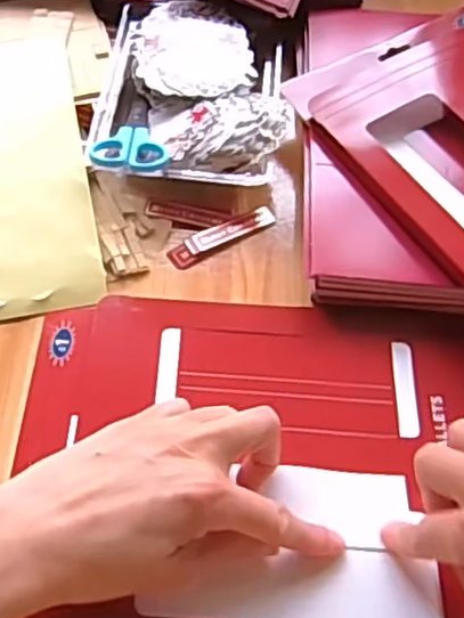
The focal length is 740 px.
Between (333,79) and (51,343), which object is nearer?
(51,343)

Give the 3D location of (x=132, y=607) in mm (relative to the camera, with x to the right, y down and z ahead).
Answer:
(-48, 139, 369)

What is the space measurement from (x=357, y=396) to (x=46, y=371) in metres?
0.178

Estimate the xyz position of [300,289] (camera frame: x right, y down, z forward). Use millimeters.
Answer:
(42, -14, 471)

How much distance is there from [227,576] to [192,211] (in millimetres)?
227

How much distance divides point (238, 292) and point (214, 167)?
0.084 m

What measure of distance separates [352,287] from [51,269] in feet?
0.598

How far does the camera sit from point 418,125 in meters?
0.505

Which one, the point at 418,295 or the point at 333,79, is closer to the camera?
the point at 418,295

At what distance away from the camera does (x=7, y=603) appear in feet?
1.003

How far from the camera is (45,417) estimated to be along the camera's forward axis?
1.363 ft

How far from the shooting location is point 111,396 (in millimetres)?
423

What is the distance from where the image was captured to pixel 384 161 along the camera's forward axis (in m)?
0.469

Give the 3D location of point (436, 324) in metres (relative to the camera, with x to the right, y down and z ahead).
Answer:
(0.123, 0.007, 0.463)

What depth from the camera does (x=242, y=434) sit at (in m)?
0.367

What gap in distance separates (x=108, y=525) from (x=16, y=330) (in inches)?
6.33

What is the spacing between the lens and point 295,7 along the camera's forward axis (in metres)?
0.540

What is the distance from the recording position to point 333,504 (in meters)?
0.406

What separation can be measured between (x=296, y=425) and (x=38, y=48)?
329 mm

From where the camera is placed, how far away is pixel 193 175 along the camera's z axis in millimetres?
479
